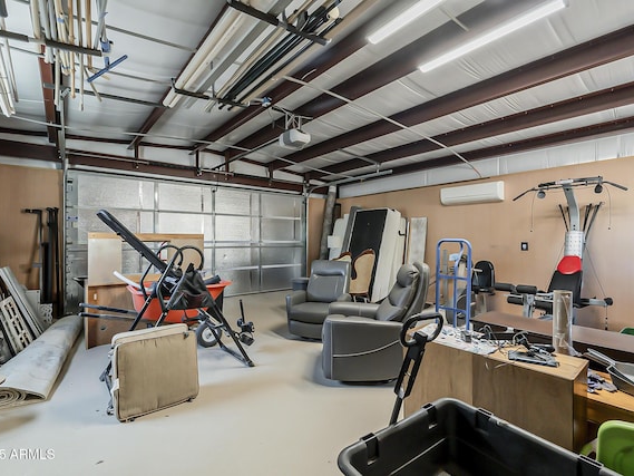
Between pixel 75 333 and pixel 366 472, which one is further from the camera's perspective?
pixel 75 333

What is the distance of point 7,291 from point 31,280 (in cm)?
113

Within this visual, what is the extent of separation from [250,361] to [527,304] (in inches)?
134

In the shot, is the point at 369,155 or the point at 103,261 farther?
the point at 369,155

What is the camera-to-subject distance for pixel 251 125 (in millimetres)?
5270

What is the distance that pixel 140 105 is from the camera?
4.48 metres

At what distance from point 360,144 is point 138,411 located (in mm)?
4938

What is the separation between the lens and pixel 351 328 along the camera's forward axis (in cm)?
278

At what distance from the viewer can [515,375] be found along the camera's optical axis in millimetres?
1493

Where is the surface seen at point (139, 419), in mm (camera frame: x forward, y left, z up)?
(2346, 1276, -1315)

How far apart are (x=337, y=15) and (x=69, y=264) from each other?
5.69 m

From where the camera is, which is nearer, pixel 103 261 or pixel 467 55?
pixel 467 55

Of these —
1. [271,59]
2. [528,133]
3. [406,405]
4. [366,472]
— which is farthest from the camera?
[528,133]

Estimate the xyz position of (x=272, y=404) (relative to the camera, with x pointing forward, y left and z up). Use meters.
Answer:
(2.56, 0.35, -1.34)

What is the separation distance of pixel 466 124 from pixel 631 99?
178 centimetres

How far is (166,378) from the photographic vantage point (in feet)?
8.15

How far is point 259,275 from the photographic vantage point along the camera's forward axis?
24.9 feet

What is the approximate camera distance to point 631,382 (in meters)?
1.37

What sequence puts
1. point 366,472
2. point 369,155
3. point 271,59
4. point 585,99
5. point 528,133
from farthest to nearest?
point 369,155, point 528,133, point 585,99, point 271,59, point 366,472

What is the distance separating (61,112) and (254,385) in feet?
12.5

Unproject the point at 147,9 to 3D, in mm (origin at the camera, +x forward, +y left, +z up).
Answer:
(2599, 1353, 1836)

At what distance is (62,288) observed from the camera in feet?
17.5

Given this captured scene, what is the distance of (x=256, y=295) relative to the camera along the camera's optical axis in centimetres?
727
